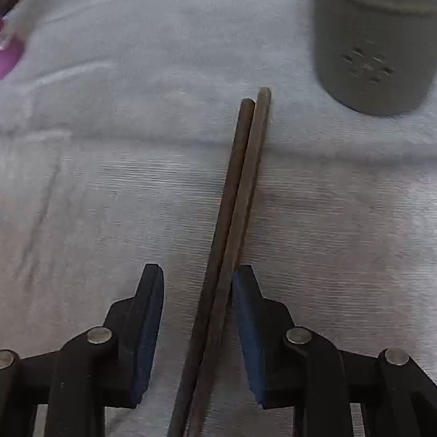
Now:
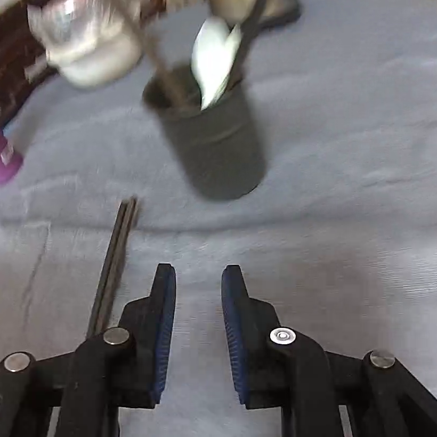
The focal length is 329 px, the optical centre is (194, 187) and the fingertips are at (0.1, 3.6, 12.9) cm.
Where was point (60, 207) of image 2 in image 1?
[80, 106]
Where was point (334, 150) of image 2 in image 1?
out of view
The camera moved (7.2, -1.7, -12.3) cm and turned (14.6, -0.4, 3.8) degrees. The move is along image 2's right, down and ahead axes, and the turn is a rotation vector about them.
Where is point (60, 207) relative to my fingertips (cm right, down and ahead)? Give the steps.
Same point in image 1: (80, 106)
Lens distortion: too large to triangulate
Depth ~ 34.7 cm
Right of the camera ~ -15.0 cm
Down from the camera ~ 2.2 cm
From the fingertips = (right, down, depth) - fingertips = (-15.0, 2.2, 34.7) - (0.1, 3.6, 12.9) = (-15.1, -1.4, 21.8) cm
Between the fingers? no
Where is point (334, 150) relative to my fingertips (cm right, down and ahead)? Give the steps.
Same point in image 1: out of view, so can't triangulate
Depth ~ 27.3 cm
Right of the camera ~ 12.5 cm
Down from the camera ~ -3.3 cm
From the fingertips = (right, down, depth) - fingertips = (12.5, -3.3, 27.3) - (0.1, 3.6, 12.9) = (12.4, -6.9, 14.4) cm
Between the fingers? no
